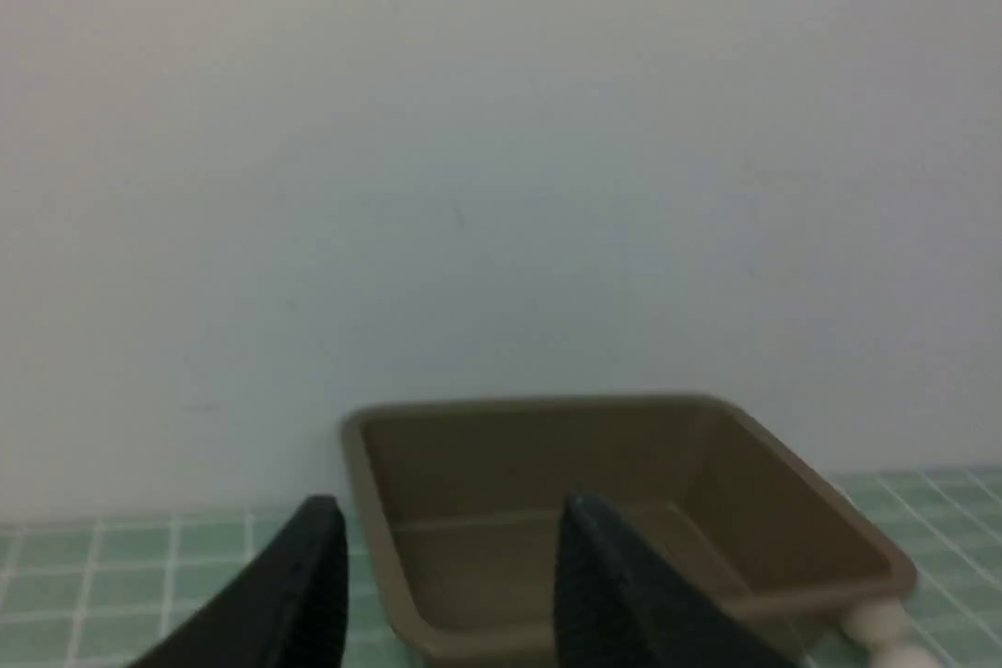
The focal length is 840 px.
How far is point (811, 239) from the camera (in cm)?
58.0
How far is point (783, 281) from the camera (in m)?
0.594
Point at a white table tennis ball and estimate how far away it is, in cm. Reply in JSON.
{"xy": [878, 620], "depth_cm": 48.1}
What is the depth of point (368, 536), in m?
0.425
